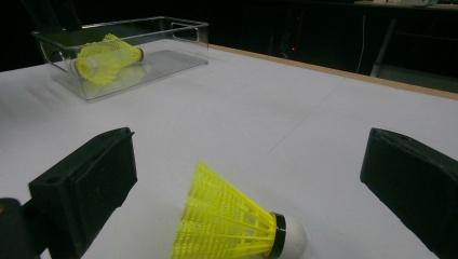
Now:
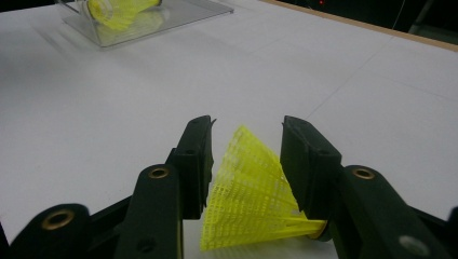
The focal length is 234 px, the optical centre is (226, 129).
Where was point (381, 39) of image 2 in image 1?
[336, 80]
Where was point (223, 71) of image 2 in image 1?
[196, 116]
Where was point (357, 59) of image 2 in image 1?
[314, 99]
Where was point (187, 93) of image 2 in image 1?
[163, 136]
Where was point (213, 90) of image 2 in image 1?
[186, 132]
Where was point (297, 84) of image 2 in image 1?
[262, 123]
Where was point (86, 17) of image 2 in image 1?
[74, 75]
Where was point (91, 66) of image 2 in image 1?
[76, 117]
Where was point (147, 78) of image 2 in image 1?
[127, 125]
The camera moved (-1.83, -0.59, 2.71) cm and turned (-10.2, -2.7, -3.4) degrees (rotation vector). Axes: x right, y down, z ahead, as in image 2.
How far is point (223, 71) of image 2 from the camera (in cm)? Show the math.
Match in image 1: (196, 116)
Lens distortion: small
Corrected for the turn = (196, 116) rotated by (10.2, 2.7, 3.4) degrees = (209, 72)
Disparity in x = 209 - 223 = -14 px
Pixels from centre = 209 - 226 = -17 px
Depth = (focal length * move right - pixels from centre * move ahead) / disparity = (234 * (-1.83) - (-17) * 2.71) / (-14) = (-428.22 - (-46.07)) / (-14) = -382.15 / (-14) = 27.3 cm
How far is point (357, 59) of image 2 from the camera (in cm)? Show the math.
Match in image 1: (314, 99)
Lens distortion: small
Corrected for the turn = (314, 99) rotated by (10.2, 2.7, 3.4) degrees = (334, 60)
Disparity in x = 334 - 357 = -23 px
Pixels from centre = 334 - 226 = 108 px
Depth = (focal length * move right - pixels from centre * move ahead) / disparity = (234 * (-1.83) - 108 * 2.71) / (-23) = (-428.22 - 292.68) / (-23) = -720.9 / (-23) = 31.3 cm
